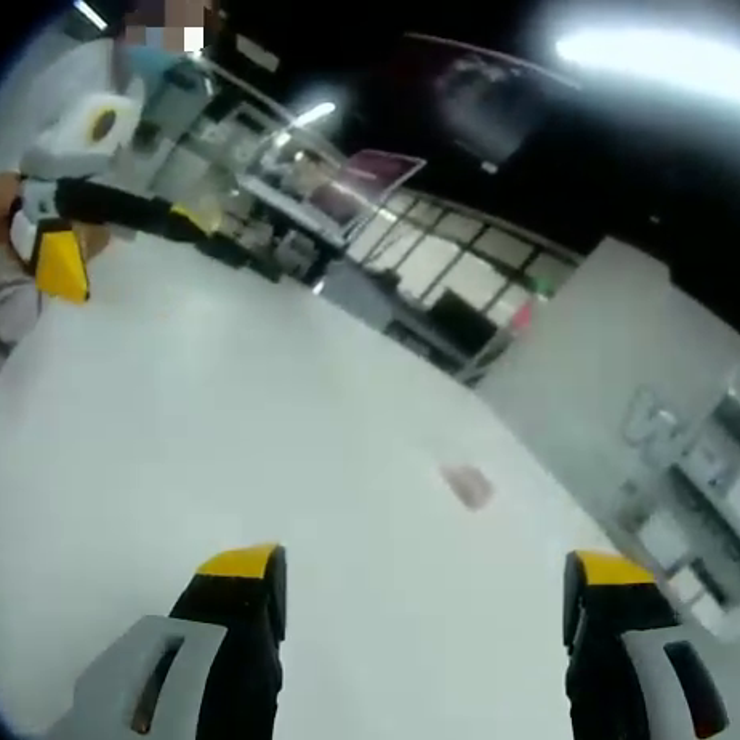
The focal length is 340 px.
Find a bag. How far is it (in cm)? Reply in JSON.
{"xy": [468, 482], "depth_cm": 47.1}
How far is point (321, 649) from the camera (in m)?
0.128
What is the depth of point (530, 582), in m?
0.338
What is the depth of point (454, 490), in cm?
41.3
